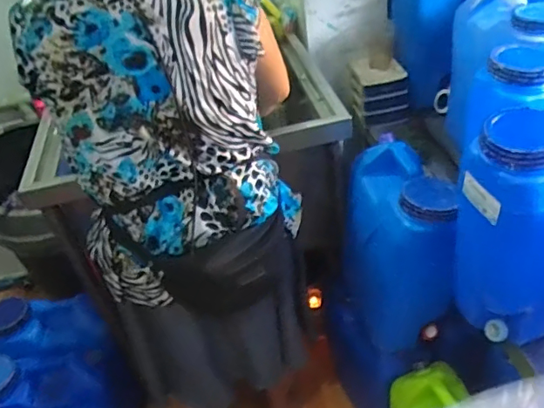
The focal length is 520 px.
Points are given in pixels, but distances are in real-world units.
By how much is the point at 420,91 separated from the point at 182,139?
88.6cm

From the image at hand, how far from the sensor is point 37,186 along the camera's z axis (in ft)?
3.69

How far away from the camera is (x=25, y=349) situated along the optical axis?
1416 mm

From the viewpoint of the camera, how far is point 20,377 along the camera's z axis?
132.8cm

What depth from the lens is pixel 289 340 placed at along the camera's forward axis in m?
1.20

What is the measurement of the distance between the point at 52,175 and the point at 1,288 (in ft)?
3.60

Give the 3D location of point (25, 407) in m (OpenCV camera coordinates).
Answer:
(-0.605, 0.502, 1.312)

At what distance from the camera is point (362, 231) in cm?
118.8

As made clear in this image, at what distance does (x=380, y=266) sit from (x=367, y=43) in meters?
0.68

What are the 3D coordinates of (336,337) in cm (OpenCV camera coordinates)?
(18.3, 38.1, 145.9)

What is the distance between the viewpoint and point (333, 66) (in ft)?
4.97

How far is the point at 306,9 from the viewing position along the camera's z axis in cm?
142.5

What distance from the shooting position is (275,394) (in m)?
1.46

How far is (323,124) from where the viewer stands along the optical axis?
1138 millimetres

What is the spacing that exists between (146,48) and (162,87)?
0.200 ft

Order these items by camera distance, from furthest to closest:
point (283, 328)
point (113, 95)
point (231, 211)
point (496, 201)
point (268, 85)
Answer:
1. point (283, 328)
2. point (268, 85)
3. point (231, 211)
4. point (113, 95)
5. point (496, 201)

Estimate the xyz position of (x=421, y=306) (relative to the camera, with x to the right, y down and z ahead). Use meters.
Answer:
(0.337, 0.231, 1.143)

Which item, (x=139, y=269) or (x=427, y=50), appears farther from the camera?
(x=427, y=50)

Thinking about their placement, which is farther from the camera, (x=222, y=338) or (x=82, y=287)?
(x=82, y=287)

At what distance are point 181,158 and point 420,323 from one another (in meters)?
0.68

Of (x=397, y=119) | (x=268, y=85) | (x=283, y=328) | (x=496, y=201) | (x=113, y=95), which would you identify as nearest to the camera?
(x=496, y=201)

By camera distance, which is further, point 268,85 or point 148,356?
point 148,356

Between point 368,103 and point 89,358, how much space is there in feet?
3.42
